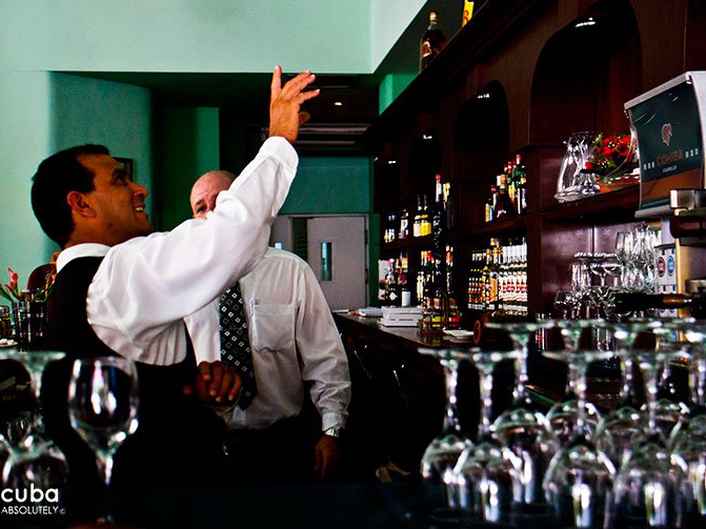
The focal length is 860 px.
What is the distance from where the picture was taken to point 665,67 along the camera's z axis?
8.29 ft

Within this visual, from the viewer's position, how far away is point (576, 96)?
12.0 ft

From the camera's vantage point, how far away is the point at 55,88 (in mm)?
7689

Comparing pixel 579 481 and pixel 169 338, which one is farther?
pixel 169 338

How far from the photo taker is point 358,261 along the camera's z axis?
32.0 feet

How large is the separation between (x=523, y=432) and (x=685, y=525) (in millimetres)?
220

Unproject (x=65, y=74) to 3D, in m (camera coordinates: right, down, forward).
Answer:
(-2.57, -1.70, 7.74)

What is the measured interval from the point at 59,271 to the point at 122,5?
246 inches

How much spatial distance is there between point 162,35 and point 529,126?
4855 mm

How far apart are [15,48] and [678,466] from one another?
25.1 feet

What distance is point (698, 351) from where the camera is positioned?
1.05 metres

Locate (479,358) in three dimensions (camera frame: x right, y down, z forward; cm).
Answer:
(16, 12, 106)

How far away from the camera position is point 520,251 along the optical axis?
4.28m

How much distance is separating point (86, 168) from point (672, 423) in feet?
5.22

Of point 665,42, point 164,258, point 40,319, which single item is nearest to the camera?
point 164,258

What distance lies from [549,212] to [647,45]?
108 cm

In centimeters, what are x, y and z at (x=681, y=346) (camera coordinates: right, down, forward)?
(40, 10, 105)

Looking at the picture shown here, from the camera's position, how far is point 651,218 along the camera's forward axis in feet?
8.46

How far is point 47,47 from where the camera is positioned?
299 inches

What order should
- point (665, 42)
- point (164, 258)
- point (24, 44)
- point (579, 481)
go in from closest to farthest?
point (579, 481), point (164, 258), point (665, 42), point (24, 44)

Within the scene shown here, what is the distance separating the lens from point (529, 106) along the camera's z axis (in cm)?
367

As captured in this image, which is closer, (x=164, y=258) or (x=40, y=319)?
(x=164, y=258)

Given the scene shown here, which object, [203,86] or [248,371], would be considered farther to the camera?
[203,86]
